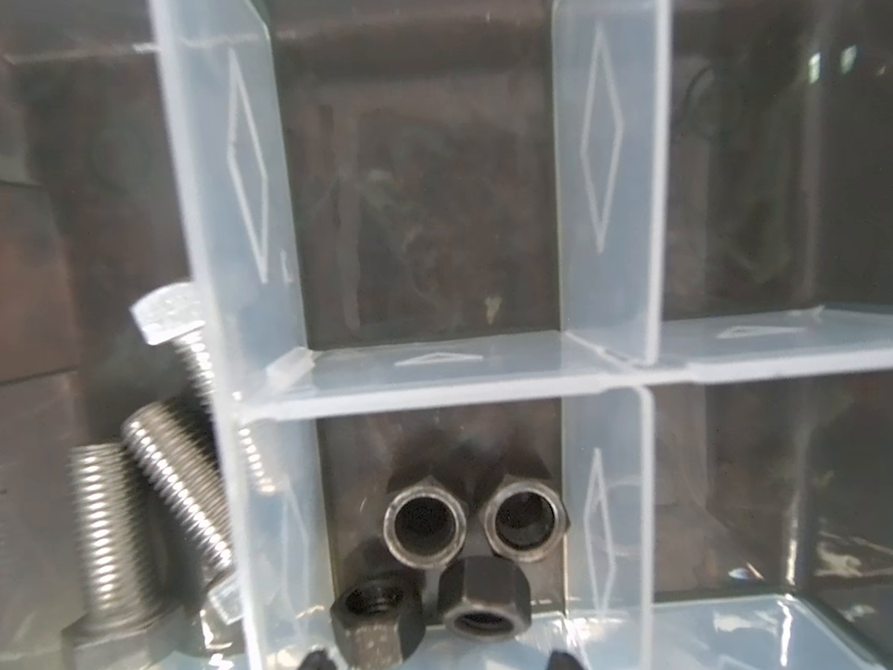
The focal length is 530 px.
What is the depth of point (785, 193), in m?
0.129
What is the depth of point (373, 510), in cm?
14.3
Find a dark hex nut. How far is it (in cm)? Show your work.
Pixel: (486, 587)
Edges: (438, 598), (531, 598)
Size in the image = 531 − 438 = 93 px
Actual size ≈ 2.3 cm
Distance from the camera = focal length × actual size / size in the image = 530 × 2.3 / 93 = 13.1 cm
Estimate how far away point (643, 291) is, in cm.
7.9
